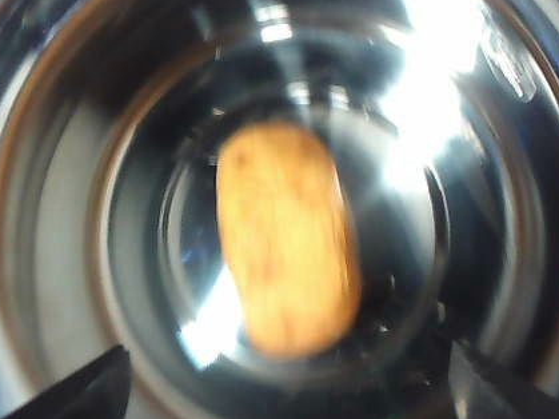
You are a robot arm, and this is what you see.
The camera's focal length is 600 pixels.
Query: Do you think the point at (27, 12) or the point at (451, 240) is closer to the camera?
Result: The point at (27, 12).
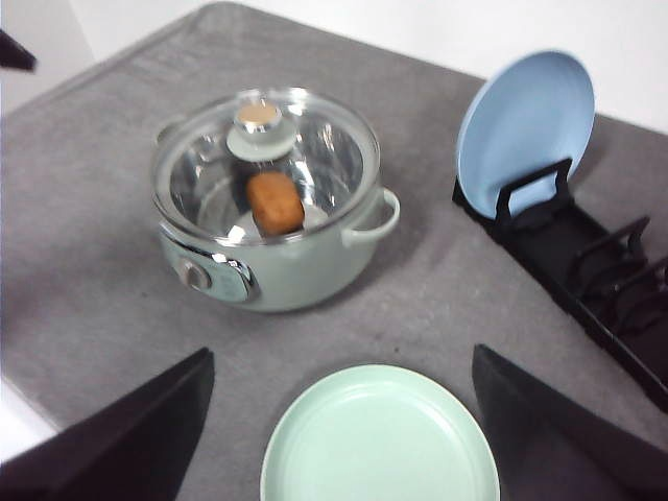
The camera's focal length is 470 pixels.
Query: Do you think the point at (438, 350) or the point at (529, 215) is closer to the camera?
Result: The point at (438, 350).
